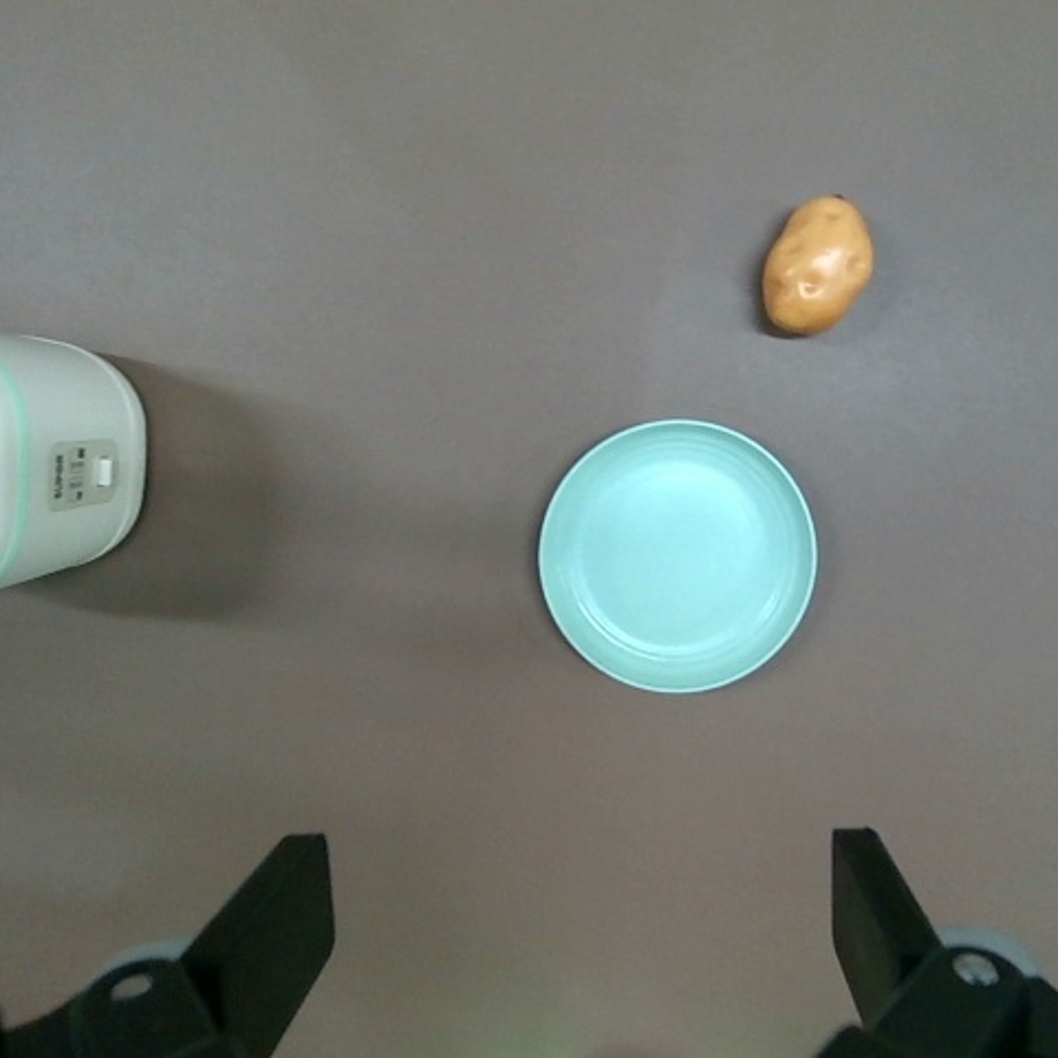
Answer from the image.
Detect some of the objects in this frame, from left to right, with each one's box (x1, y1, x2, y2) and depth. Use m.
- turquoise plate: [538, 421, 818, 692], 0.622 m
- brown potato: [763, 196, 875, 335], 0.549 m

